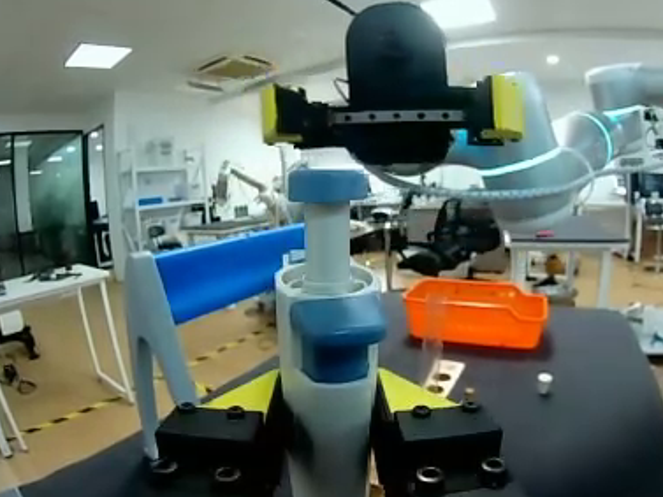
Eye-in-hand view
Input: How far into the scene is the point at (470, 371), counting from the camera in m? Just the number.
Output: 0.58
Input: Less than 0.75 m between the lens and the point at (623, 399)?
Output: yes
Input: The point at (194, 116) or the point at (88, 23): which one is farther away from the camera?
Output: point at (194, 116)
Input: What distance is the point at (21, 262) from the camera at in m? Just the number.
Output: 4.08
